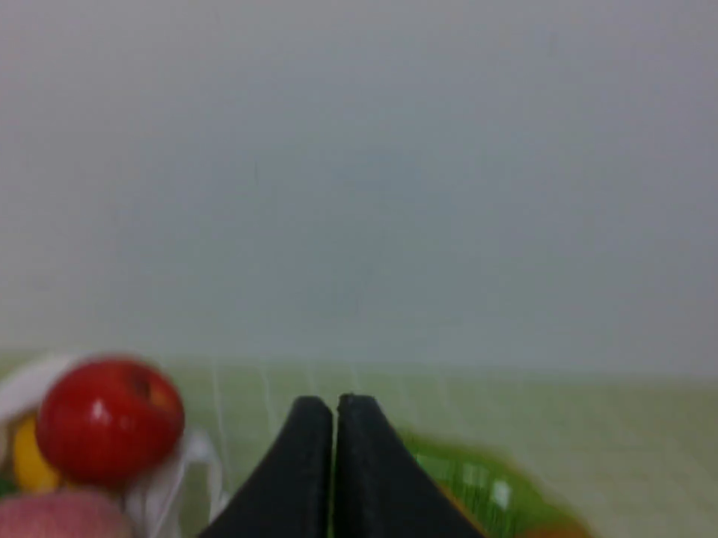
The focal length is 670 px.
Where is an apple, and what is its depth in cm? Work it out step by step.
Location: (108, 420)
Endpoints: (63, 376), (155, 468)
Size in the image = sqrt((155 - 63)^2 + (468 - 376)^2) = 130 px
True size ≈ 7.1 cm
Depth = focal length * true size / size in the image = 670 * 7.1 / 130 = 36.6 cm
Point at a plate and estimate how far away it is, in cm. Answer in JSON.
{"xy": [476, 478], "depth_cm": 55.5}
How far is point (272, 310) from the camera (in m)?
0.63
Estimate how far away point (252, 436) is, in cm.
59.2
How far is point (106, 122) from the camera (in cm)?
50.0
